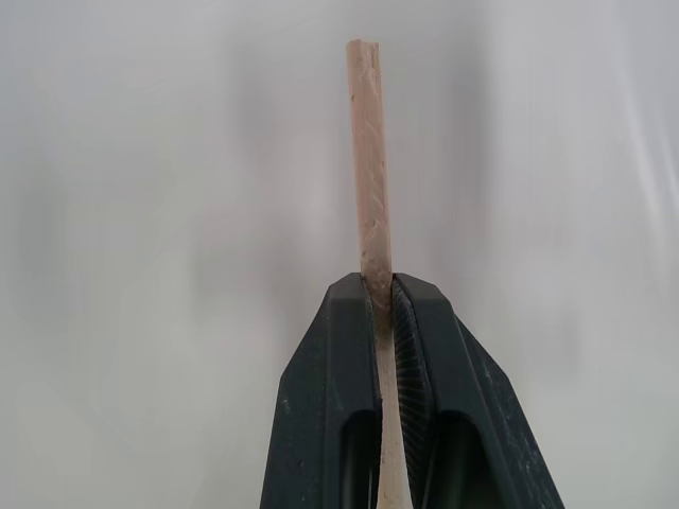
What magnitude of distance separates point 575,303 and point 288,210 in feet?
0.35

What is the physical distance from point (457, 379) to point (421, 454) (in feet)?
0.04

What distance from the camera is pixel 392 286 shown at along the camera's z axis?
9.2cm

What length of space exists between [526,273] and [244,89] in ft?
0.37

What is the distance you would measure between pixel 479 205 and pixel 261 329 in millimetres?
84

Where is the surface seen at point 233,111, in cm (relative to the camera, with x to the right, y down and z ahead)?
(-3.4, -4.6, 13.2)

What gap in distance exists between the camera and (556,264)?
0.482 ft

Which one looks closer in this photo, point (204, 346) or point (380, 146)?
point (380, 146)

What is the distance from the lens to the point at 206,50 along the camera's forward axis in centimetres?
13.2

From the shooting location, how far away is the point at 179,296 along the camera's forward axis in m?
0.13

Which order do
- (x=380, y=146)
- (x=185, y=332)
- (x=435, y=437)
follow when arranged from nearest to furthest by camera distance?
(x=435, y=437) → (x=380, y=146) → (x=185, y=332)

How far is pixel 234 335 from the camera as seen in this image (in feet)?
0.43

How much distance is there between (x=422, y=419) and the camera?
6.3 centimetres

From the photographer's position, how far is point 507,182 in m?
0.15

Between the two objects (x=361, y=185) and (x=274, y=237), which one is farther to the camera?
(x=274, y=237)

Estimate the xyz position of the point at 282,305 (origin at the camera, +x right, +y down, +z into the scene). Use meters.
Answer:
(-0.018, 0.016, 0.133)

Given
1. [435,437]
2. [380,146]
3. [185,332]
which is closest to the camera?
[435,437]

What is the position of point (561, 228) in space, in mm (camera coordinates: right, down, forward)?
(79, -10, 148)

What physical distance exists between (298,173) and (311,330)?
2.87 inches

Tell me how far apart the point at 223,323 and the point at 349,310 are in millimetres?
67

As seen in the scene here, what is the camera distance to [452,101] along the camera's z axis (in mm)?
143

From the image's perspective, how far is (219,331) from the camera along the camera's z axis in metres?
0.13
